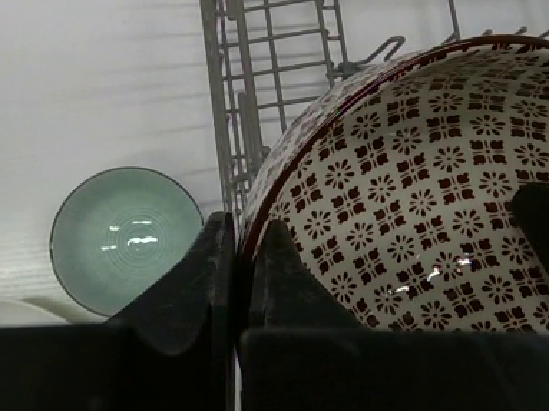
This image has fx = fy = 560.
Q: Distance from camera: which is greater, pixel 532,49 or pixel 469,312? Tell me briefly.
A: Of pixel 532,49 and pixel 469,312, the more remote from the camera is pixel 469,312.
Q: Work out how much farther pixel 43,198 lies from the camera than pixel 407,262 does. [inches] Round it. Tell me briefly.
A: Depth-wise, pixel 43,198 exceeds pixel 407,262 by 11 inches.
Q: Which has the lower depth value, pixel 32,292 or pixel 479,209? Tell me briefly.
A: Depth-wise, of pixel 32,292 and pixel 479,209, the nearer is pixel 479,209.
